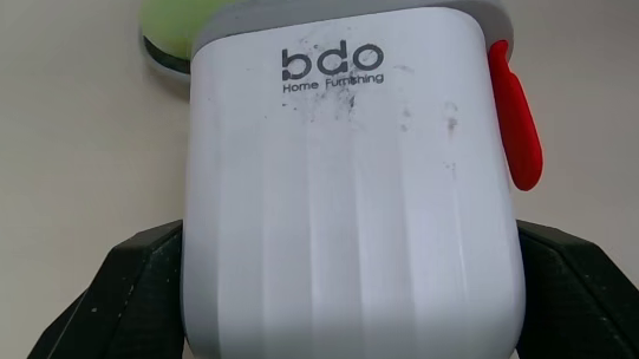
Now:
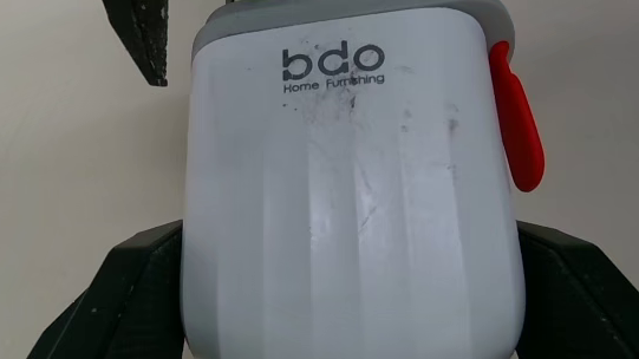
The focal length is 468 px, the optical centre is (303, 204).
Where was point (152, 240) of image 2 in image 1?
on the gripper
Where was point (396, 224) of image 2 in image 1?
moved
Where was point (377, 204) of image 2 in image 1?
moved
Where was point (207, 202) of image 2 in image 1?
moved
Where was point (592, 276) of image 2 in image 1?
on the gripper
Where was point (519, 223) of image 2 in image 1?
on the gripper
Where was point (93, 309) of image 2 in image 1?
on the gripper
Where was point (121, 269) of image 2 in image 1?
on the gripper
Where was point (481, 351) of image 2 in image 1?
moved
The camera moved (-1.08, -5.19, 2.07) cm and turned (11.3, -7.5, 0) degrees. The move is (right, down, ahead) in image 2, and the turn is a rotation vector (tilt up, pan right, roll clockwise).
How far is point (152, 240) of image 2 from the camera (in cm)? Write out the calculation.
Same point in image 1: it moves with the camera, so can't triangulate
Depth by eye ≈ 8.2 cm
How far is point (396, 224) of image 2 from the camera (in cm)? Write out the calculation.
Same point in image 1: it moved, so can't triangulate
Depth by eye ≈ 7.7 cm
